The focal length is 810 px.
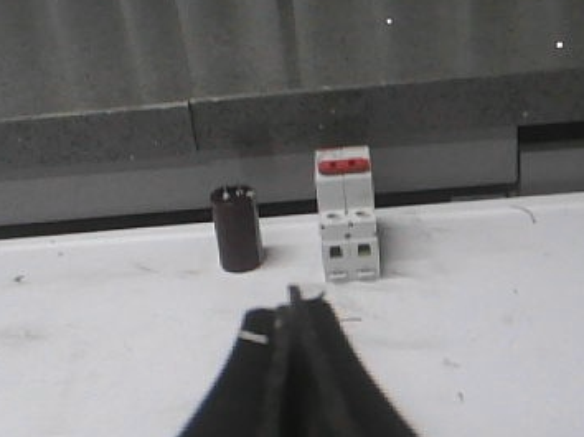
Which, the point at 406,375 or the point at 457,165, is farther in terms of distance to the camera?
the point at 457,165

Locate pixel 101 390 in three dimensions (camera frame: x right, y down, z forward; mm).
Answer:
(-103, 92, 448)

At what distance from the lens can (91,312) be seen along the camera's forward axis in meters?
0.515

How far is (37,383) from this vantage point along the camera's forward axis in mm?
458

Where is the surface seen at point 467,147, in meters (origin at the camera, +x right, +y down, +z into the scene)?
(0.125, -0.051, 0.579)

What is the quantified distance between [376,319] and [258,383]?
392 mm

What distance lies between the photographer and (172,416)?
1.390 ft

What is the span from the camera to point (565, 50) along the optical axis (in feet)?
1.892

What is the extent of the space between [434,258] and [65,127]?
0.271 metres

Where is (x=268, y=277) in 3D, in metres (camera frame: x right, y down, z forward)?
(-0.015, 0.038, 0.528)

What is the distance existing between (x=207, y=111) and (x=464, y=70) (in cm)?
18.3

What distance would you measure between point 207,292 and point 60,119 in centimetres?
16.7

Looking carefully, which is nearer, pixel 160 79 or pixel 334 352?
pixel 334 352

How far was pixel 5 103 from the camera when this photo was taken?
607 mm

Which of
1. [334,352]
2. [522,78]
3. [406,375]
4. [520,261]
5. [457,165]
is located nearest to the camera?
[334,352]

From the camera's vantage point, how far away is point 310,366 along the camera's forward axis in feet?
0.309

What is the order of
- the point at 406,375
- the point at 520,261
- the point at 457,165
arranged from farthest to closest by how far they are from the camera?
the point at 457,165 → the point at 520,261 → the point at 406,375

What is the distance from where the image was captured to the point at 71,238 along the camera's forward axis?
606 mm

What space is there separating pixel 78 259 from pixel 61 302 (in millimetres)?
53

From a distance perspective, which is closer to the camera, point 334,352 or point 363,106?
point 334,352

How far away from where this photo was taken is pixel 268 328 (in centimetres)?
10.5

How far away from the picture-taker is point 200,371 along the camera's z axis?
1.484ft

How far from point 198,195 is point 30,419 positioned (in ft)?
0.726
